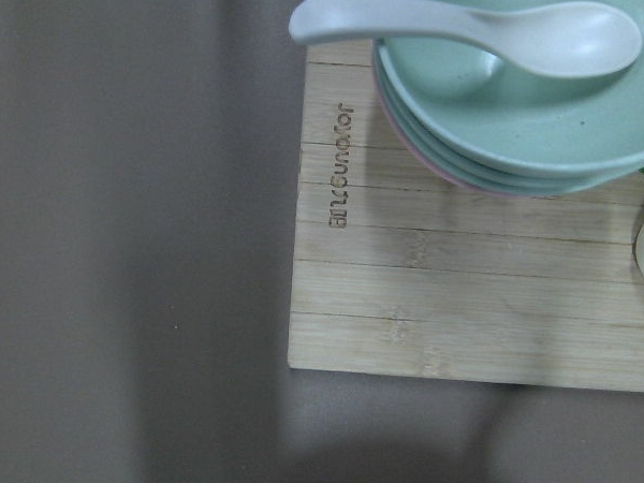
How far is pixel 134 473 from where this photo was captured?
31.0 cm

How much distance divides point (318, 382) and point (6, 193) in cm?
22.1

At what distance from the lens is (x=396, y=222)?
0.28 metres

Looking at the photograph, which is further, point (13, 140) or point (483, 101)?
point (13, 140)

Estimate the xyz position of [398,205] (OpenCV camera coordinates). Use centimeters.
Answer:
(4.4, -2.1, 28.3)

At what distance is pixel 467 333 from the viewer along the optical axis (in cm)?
28.6

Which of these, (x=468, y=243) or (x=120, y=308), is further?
(x=120, y=308)

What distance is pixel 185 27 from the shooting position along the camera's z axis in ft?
0.97

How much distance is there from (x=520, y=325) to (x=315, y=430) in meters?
0.14

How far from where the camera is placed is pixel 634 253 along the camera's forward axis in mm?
281

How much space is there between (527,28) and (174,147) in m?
0.20

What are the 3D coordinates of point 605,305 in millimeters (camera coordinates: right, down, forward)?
(164, 37, 283)

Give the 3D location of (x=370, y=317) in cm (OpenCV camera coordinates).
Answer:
(2.8, 4.4, 28.7)

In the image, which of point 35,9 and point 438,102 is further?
point 35,9

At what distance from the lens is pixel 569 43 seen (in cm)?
21.0

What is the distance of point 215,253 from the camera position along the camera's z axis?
0.30 meters

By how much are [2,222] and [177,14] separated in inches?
6.48

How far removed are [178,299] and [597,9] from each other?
0.863 feet

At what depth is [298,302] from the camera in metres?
0.29

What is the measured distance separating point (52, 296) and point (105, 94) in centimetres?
12.7

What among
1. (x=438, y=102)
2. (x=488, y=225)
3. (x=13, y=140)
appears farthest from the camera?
(x=13, y=140)

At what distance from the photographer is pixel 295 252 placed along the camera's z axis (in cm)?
28.7

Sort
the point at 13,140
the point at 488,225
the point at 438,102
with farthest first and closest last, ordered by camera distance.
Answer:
the point at 13,140
the point at 488,225
the point at 438,102
